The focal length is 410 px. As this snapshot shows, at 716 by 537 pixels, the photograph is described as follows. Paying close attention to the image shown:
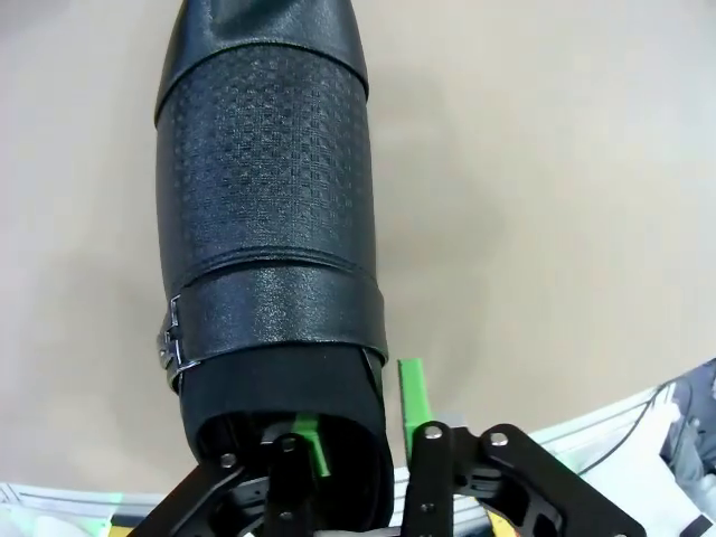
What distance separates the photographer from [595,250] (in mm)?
212

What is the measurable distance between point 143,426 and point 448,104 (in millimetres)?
244

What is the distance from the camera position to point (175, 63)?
0.385 feet

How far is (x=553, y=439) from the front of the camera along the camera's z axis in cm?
44.5

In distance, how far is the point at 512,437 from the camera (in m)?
0.10

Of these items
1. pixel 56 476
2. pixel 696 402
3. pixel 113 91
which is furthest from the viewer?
pixel 696 402

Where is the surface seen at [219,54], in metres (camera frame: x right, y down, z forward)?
(-0.045, -0.071, 0.112)

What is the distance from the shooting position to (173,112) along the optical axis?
0.12 meters

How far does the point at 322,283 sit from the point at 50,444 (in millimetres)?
254

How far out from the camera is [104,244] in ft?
0.57

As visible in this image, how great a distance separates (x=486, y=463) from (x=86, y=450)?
0.25 meters

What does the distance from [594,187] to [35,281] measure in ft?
1.03

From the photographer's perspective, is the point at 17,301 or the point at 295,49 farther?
the point at 17,301

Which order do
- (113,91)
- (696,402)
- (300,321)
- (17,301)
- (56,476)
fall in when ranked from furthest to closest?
(696,402), (56,476), (17,301), (113,91), (300,321)

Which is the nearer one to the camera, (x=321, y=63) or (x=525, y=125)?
(x=321, y=63)

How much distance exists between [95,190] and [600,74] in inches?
10.62

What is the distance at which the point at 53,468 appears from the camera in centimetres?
21.2

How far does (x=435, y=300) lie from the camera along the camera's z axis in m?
0.21

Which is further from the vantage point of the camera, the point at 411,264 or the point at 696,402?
the point at 696,402

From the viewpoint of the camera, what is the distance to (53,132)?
0.15 metres

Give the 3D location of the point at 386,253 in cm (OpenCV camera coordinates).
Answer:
(1.3, -1.0, 19.5)

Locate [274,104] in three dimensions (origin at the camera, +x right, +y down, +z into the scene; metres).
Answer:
(-0.026, -0.052, 0.114)

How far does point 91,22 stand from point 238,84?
112 mm
